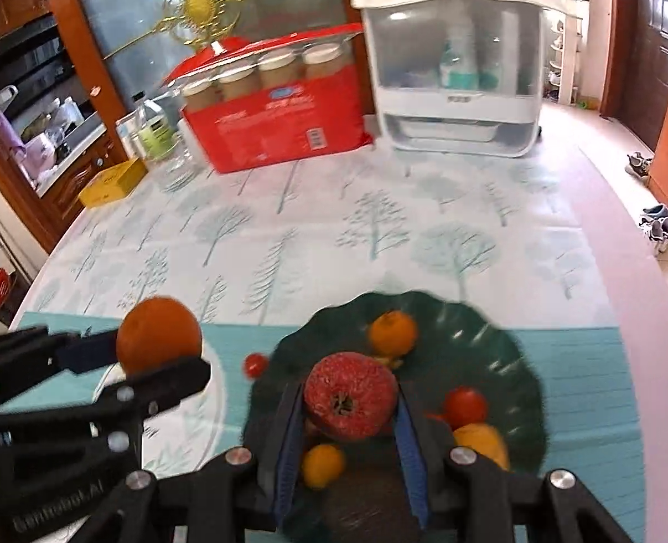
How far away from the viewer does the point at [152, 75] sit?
~63.8 centimeters

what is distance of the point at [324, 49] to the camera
~42.1 centimeters

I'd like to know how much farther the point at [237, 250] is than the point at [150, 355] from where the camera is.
~30.8 centimeters

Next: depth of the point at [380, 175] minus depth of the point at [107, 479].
~41.9 centimeters

